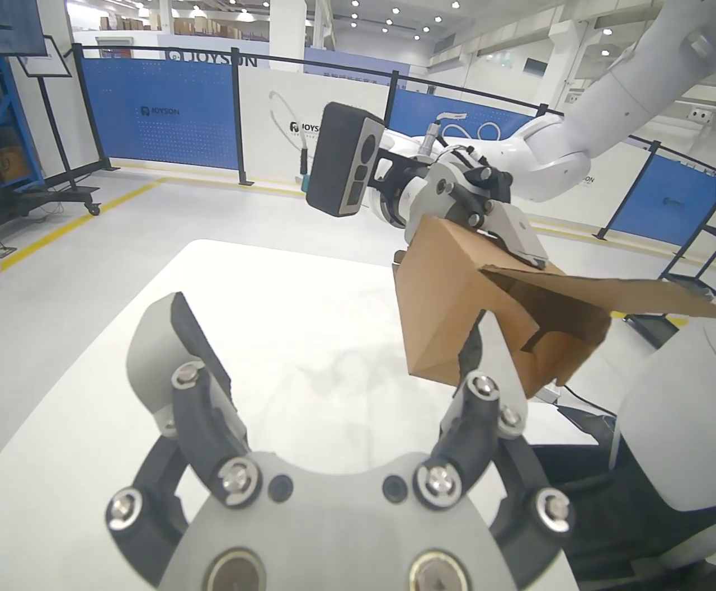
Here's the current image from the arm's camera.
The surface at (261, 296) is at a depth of 0.5 m.
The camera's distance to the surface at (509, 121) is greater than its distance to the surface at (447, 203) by 2.3 m.
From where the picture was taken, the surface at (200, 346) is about 0.1 m away.
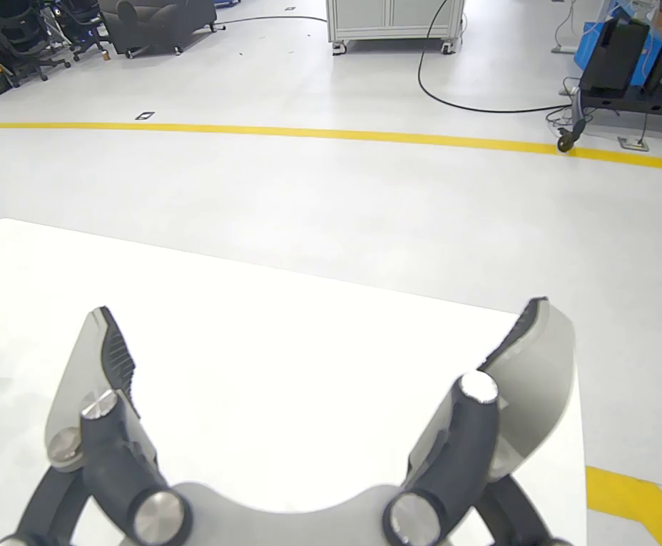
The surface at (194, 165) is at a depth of 1.7 m.
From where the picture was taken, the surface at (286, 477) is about 0.3 m away.
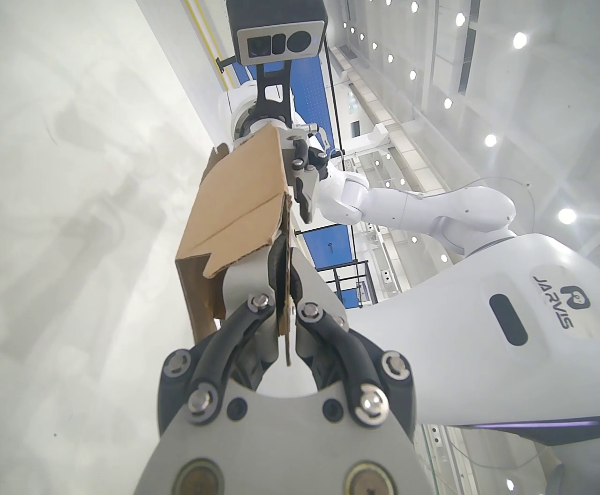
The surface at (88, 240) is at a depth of 0.2 m.
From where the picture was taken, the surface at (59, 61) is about 0.2 m away.
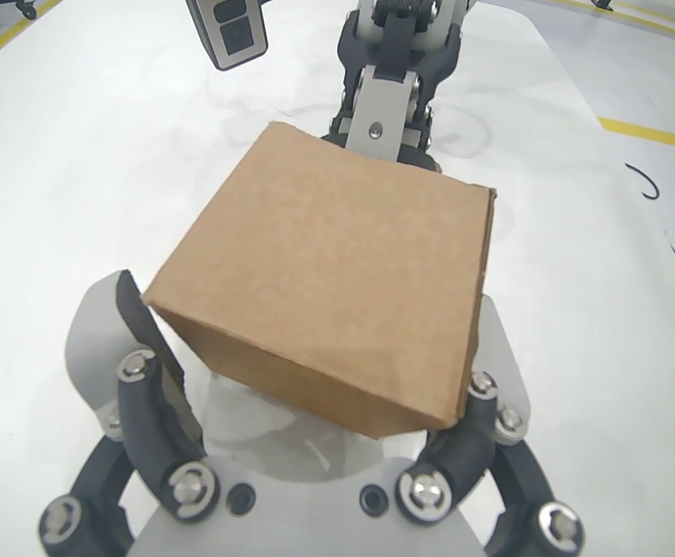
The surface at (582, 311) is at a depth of 0.2 m.
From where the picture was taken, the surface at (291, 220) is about 0.1 m away.
